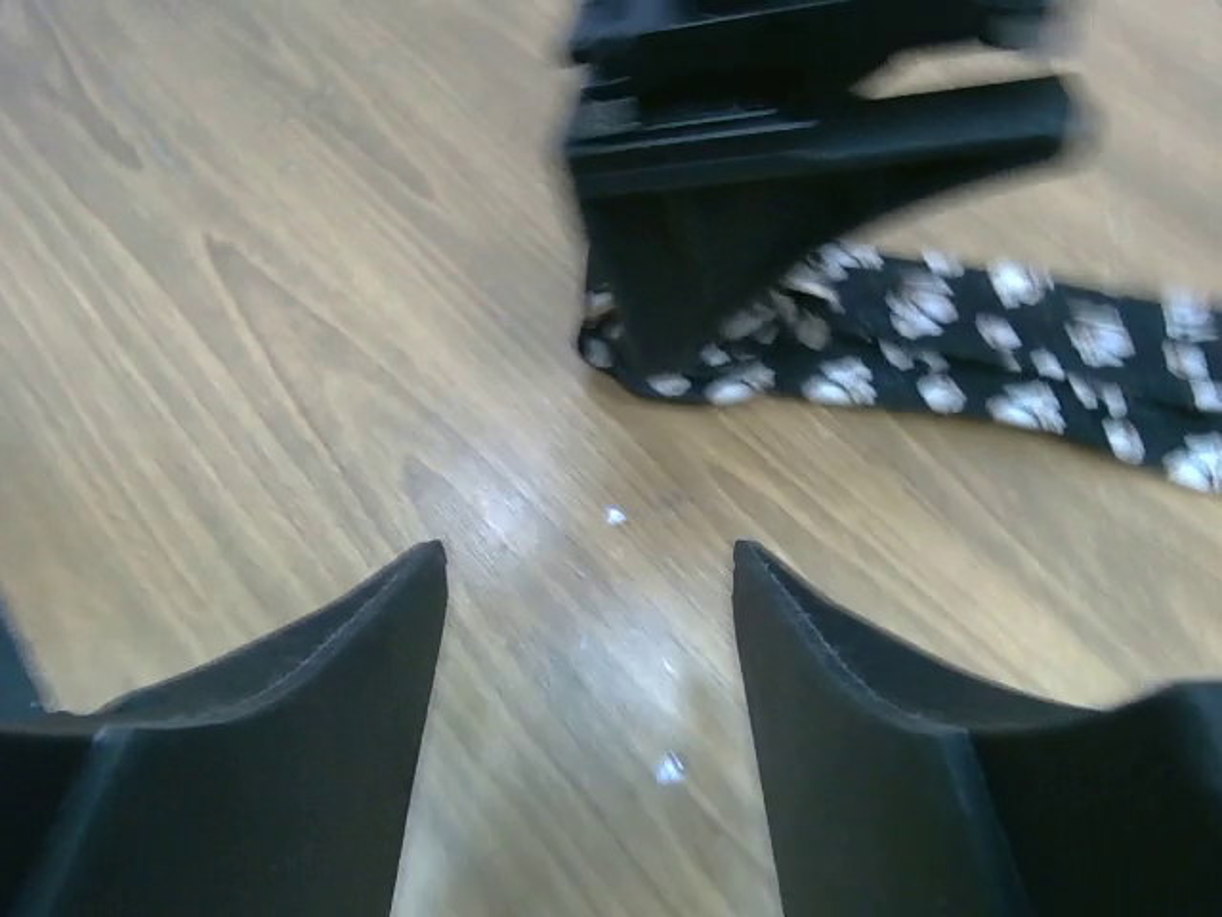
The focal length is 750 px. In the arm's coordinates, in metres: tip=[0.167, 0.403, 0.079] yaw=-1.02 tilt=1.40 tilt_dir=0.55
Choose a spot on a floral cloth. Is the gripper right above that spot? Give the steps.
Floral cloth: pixel (863, 329)
Going straight down, the gripper lands at: (592, 648)
Offset right in the image: about 0.086 m
Offset up in the image: about 0.098 m
Image right, in the arm's axes = (cos(yaw), sin(yaw)) = (cos(-1.02), sin(-1.02)) = (0.523, -0.852)
Image up, in the arm's axes = (-sin(yaw), cos(yaw)) = (0.852, 0.523)
Move = offset right * image right + offset up * image up = 0.086 * (0.523, -0.852) + 0.098 * (0.852, 0.523) = (0.128, -0.022) m
New position = tip + move = (0.167, 0.403) + (0.128, -0.022) = (0.295, 0.381) m
Distance to move = sqrt(0.128^2 + (-0.022)^2) = 0.130 m
Lined up (within 0.02 m)? 0.130 >= 0.02, so no
